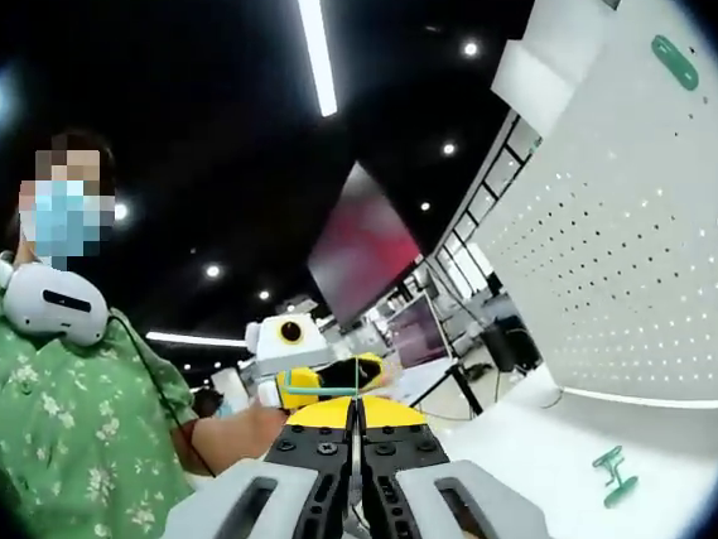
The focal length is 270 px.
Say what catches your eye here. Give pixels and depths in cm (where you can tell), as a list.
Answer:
- white table [541,447]: 27.3 cm
- mounted hook [674,62]
- plate [630,264]

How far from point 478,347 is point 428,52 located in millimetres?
4326

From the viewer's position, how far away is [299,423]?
7.9cm

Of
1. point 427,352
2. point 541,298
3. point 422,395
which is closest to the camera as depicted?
point 541,298

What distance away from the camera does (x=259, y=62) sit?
4.739 ft

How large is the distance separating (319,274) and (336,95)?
1289 millimetres

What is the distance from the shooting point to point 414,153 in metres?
3.395

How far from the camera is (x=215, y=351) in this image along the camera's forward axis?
16.703 ft

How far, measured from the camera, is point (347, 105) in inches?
89.56

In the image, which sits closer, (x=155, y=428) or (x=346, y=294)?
(x=155, y=428)

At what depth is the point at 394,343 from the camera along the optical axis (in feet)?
3.554

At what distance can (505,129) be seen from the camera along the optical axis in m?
3.133

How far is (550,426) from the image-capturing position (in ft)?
1.007

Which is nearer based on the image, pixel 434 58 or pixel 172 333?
pixel 434 58

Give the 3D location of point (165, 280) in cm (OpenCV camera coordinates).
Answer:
(-259.3, 14.3, 290.9)

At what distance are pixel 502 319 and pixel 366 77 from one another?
8.844 ft

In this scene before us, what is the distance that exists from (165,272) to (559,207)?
3.738 m

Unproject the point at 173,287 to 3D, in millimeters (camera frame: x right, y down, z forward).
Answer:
(-2609, 240, 3101)
